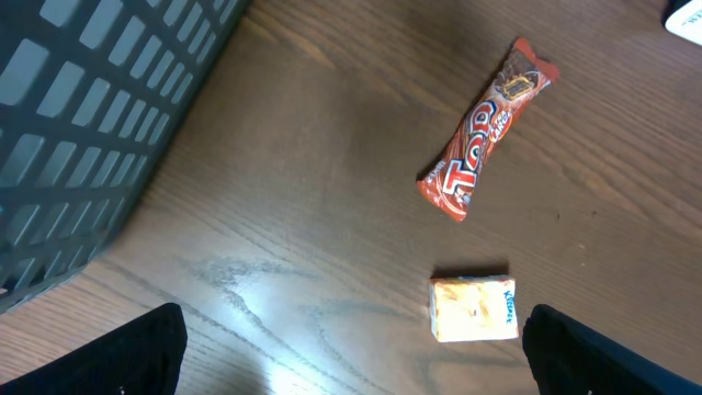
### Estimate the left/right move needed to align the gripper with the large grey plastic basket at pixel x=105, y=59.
0.12 m to the left

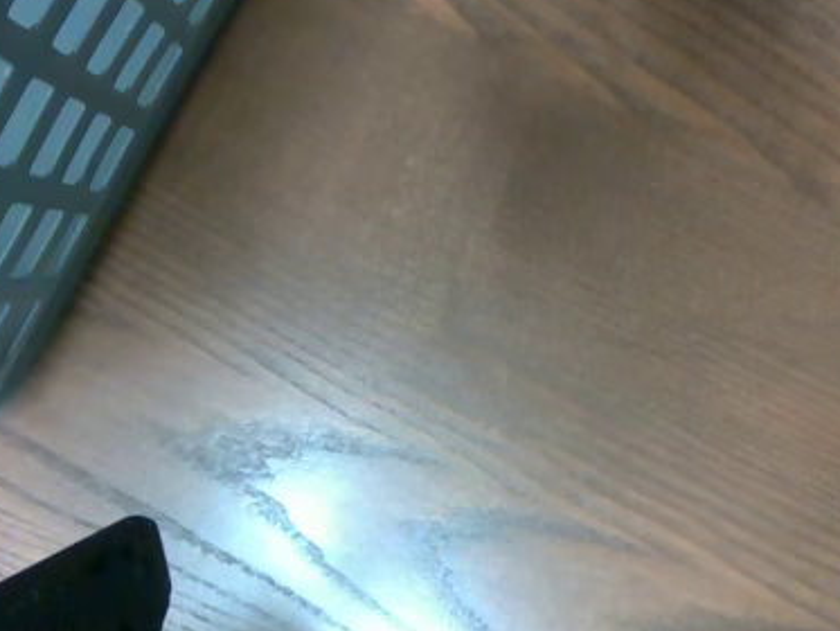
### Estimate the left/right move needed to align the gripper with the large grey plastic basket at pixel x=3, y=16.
0.12 m to the left

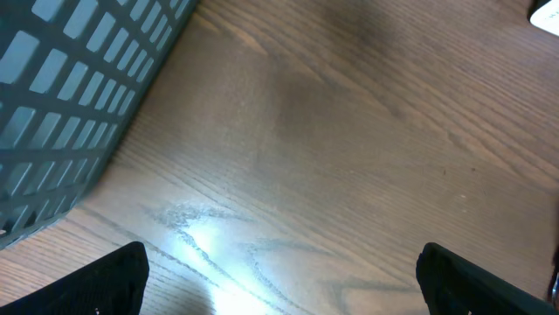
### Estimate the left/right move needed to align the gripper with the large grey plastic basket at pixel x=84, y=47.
0.12 m to the left

